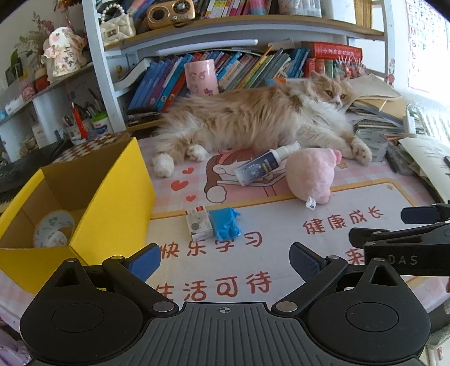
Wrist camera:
Q1. Would shoving the tape roll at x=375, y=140 rightward bring it closer to the middle of the picture?
A1. no

Q2. If this photo were flipped top-to-bottom, on which side of centre would the cardboard box at x=105, y=188 be: right or left?
A2. left

